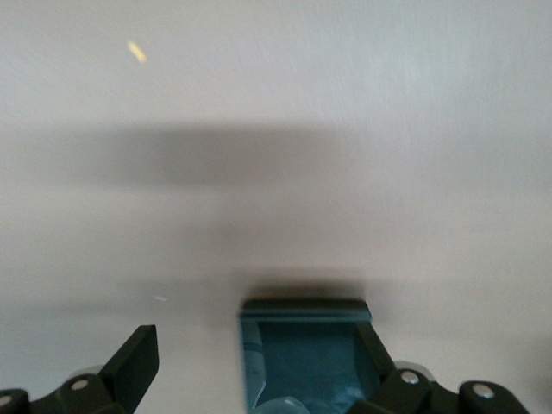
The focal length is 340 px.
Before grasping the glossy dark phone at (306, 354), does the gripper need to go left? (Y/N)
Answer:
N
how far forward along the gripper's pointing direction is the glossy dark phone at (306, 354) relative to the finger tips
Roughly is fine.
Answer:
2 cm
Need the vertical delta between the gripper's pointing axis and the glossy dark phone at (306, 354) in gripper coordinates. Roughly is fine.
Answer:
Down 2 cm
